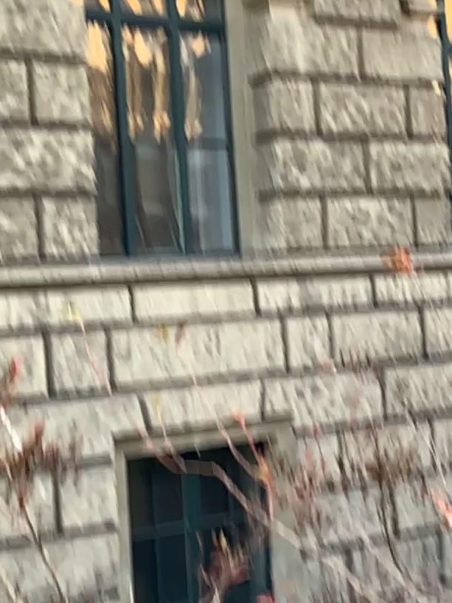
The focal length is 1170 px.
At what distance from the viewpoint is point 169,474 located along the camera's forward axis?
87.5 inches

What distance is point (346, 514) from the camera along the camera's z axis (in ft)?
7.69

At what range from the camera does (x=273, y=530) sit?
2.18m

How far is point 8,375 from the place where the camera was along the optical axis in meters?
1.96
